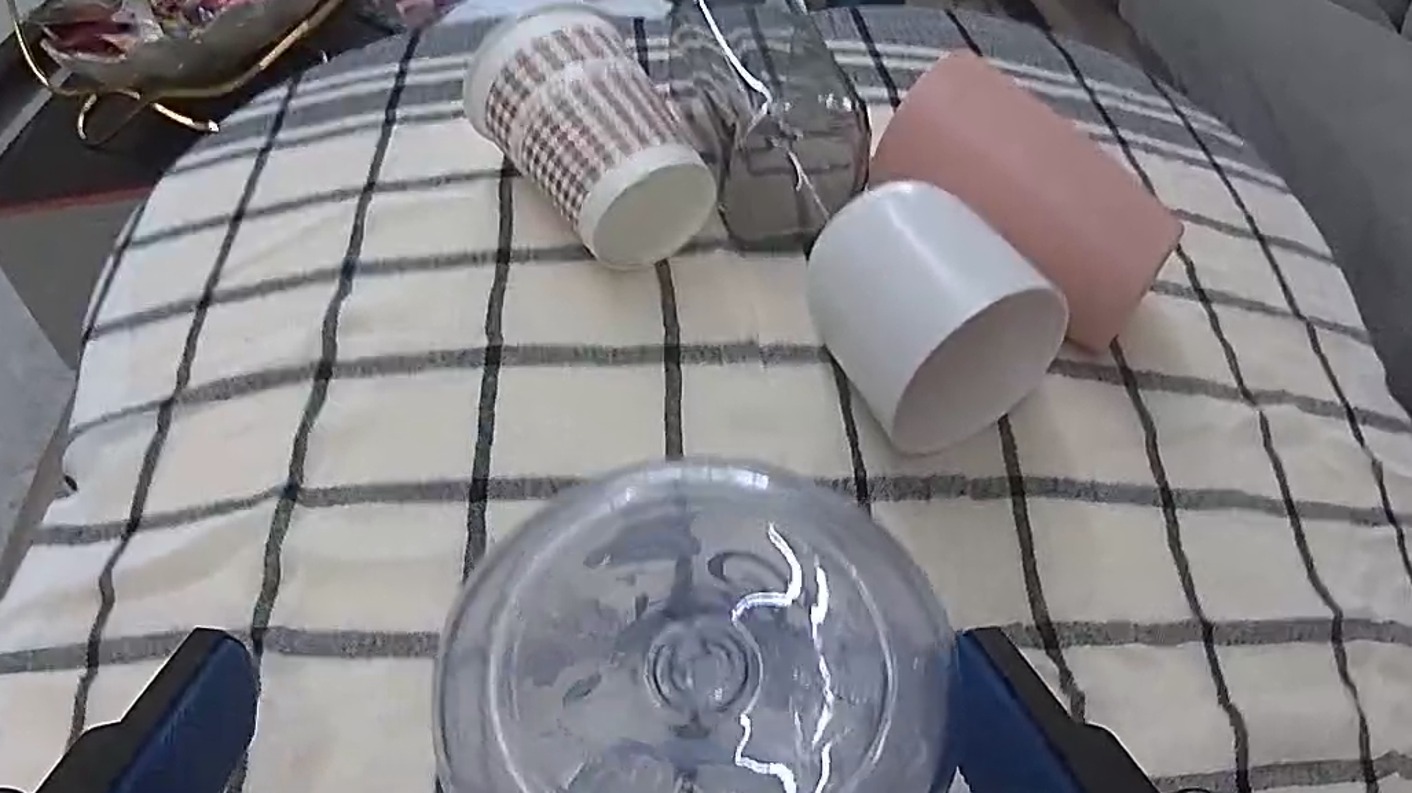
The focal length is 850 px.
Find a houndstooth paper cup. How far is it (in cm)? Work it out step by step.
Pixel: (563, 95)
Edge pixels: (537, 185), (649, 81)
Span in pixels = √((649 - 537)² + (185 - 81)²) = 153 px
Physical span ≈ 5.5 cm
Distance from the camera = focal length · physical span / span in pixels = 850 · 5.5 / 153 = 30.6 cm
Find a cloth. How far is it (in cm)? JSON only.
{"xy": [348, 349], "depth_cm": 29.1}
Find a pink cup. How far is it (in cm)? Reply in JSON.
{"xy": [967, 132], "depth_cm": 25.5}
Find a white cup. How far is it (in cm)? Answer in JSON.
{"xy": [936, 318], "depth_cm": 21.0}
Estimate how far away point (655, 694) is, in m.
0.095
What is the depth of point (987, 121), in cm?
25.3
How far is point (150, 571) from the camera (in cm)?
23.7
